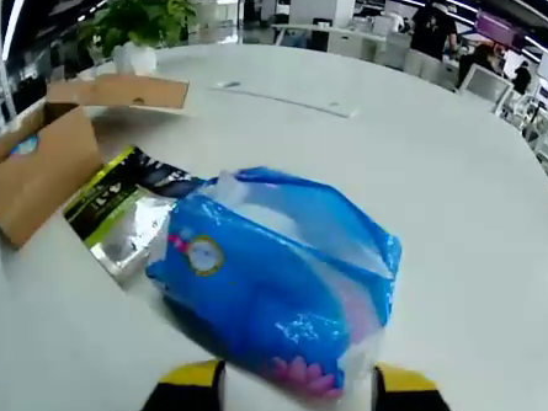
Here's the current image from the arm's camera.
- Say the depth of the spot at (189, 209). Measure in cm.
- 12.8 cm
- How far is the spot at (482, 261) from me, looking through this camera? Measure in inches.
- 6.8 in
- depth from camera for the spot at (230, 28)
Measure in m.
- 4.854 m
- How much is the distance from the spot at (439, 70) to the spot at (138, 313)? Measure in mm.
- 2886 mm
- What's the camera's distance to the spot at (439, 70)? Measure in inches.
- 77.3 in
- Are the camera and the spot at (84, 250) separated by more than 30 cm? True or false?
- False
